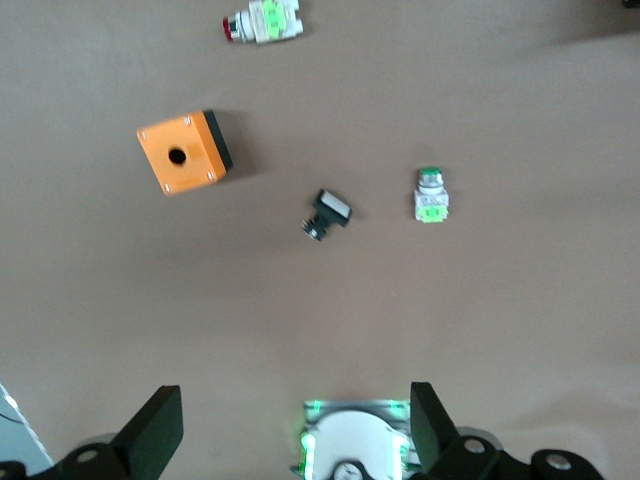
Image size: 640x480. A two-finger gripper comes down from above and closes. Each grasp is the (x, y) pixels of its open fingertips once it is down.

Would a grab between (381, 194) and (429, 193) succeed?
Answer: No

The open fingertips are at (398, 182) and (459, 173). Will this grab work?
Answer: Yes

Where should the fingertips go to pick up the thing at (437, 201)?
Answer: [[405, 193], [453, 190]]

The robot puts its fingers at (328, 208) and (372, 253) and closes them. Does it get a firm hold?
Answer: No

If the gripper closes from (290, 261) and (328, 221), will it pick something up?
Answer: No

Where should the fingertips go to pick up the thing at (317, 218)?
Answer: [[308, 241], [342, 193]]

